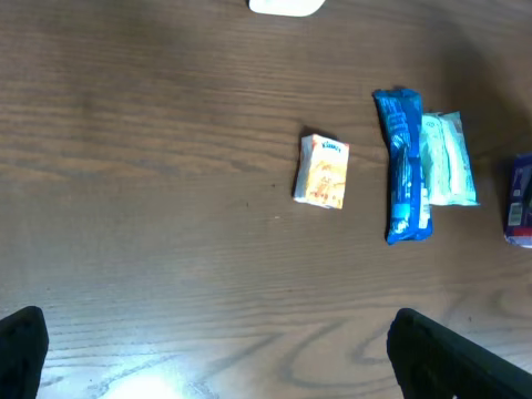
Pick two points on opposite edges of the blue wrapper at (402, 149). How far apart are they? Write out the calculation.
True size ≈ 18.8 cm
Endpoints: (397, 90), (410, 239)
Size in the image = √((410 - 397)² + (239 - 90)²) = 150 px
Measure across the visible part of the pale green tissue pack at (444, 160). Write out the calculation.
True size ≈ 12.0 cm
Endpoints: (435, 114), (454, 204)
Size in the image = √((454 - 435)² + (204 - 114)²) = 92 px
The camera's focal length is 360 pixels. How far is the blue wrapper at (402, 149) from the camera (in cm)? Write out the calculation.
Depth = focal length × true size / size in the image = 360 × 18.8 / 150 = 45.1 cm
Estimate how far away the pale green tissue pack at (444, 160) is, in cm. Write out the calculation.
Depth = focal length × true size / size in the image = 360 × 12.0 / 92 = 47.0 cm
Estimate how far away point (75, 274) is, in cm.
33.1
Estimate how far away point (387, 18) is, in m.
0.480
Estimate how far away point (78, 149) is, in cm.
33.9
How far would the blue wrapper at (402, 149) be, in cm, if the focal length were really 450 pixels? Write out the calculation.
Depth = focal length × true size / size in the image = 450 × 18.8 / 150 = 56.4 cm
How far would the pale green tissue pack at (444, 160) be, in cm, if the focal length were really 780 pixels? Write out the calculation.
Depth = focal length × true size / size in the image = 780 × 12.0 / 92 = 101.7 cm
